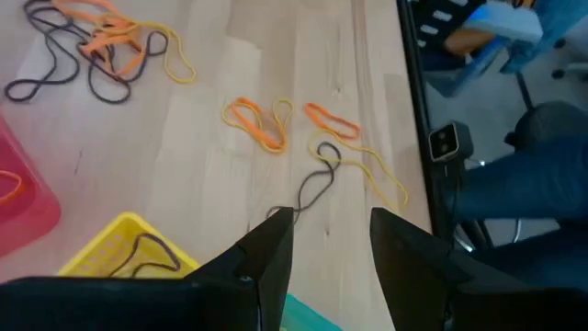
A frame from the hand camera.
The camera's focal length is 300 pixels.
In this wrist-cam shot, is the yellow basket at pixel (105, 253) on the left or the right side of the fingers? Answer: Left.
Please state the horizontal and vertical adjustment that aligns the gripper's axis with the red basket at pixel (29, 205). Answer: Left 0.24 m / down 0.06 m.
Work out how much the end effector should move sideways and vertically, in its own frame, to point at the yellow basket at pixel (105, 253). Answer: Left 0.16 m / down 0.08 m.
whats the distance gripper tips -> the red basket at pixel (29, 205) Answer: 0.28 m.
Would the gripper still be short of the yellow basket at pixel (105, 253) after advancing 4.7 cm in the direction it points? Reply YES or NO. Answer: YES.
